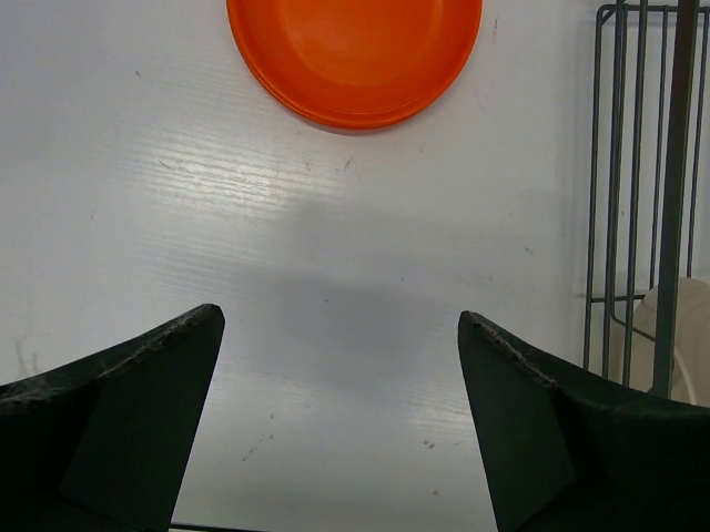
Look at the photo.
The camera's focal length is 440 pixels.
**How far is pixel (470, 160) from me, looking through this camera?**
That's 11.7 inches.

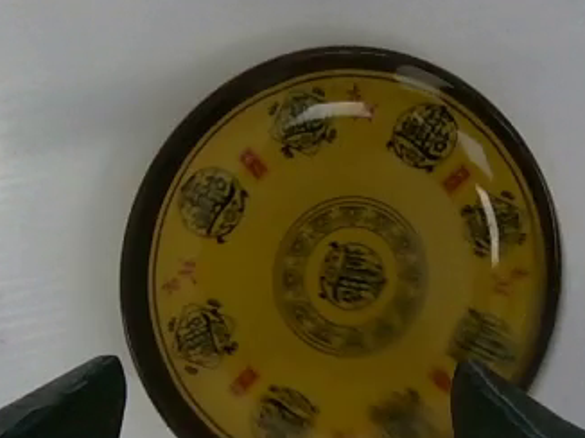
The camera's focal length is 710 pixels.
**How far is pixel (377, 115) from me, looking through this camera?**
That's 9.1 inches.

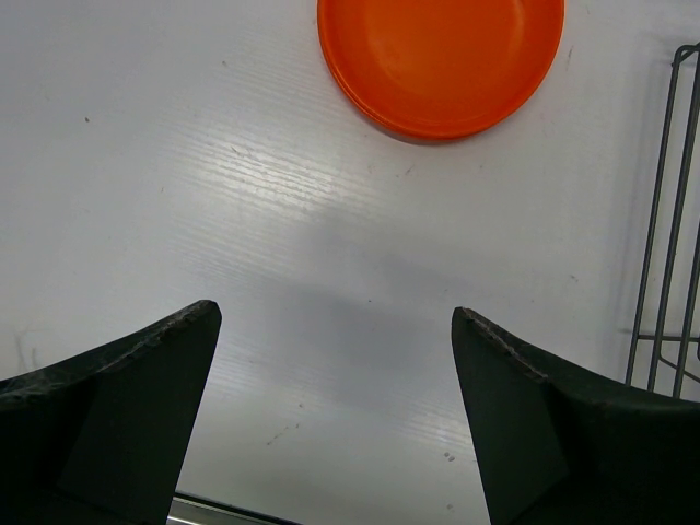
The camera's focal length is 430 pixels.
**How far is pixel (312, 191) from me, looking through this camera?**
That's 11.4 inches.

